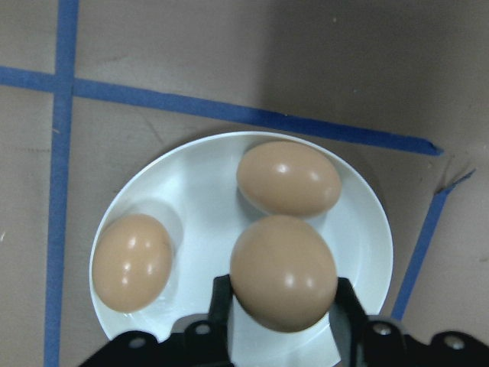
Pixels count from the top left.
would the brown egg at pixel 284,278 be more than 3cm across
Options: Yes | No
Yes
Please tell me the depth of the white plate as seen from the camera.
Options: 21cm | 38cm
21cm
